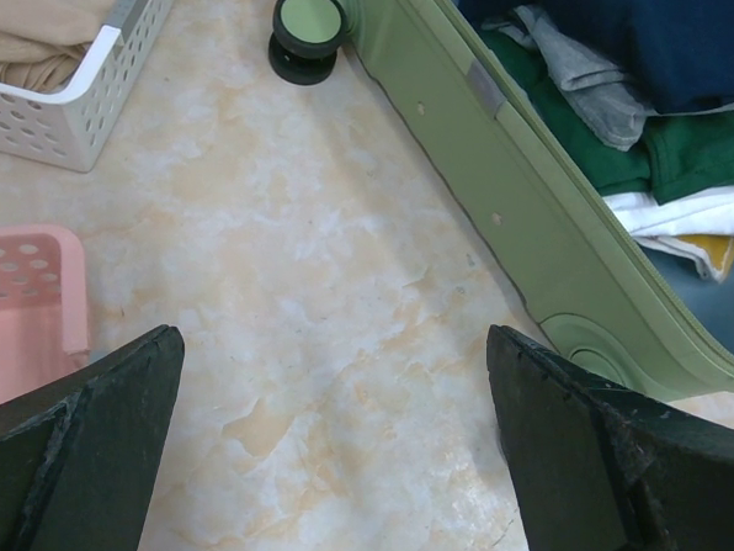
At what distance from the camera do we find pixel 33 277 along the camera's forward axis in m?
0.274

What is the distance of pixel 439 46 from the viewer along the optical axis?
13.05 inches

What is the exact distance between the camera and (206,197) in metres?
0.364

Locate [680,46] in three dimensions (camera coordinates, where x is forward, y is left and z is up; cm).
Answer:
(29.4, -16.8, 12.4)

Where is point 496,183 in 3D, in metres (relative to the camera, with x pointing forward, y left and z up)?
(0.340, -0.081, 0.058)

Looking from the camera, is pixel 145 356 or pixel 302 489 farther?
pixel 302 489

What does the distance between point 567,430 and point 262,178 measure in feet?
1.043

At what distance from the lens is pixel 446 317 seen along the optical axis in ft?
1.206

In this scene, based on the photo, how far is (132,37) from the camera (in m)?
0.350

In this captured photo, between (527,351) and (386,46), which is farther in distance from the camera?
(386,46)

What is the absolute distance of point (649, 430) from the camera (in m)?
0.079

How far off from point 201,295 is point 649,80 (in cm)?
28.8

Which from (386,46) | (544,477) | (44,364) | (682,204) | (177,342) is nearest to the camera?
(544,477)

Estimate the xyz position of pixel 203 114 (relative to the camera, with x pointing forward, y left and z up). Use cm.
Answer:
(39.2, 12.3, 12.2)

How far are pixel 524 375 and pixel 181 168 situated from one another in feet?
1.030

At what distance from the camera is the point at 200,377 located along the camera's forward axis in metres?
0.314

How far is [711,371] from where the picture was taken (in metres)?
0.256

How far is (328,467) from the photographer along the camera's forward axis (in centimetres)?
31.1

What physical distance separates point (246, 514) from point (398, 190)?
0.243 m

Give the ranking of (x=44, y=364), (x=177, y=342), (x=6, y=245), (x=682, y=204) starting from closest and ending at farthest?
1. (x=177, y=342)
2. (x=6, y=245)
3. (x=44, y=364)
4. (x=682, y=204)

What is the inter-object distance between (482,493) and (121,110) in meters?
0.355

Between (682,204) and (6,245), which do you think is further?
(682,204)

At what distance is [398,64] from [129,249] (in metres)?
0.227
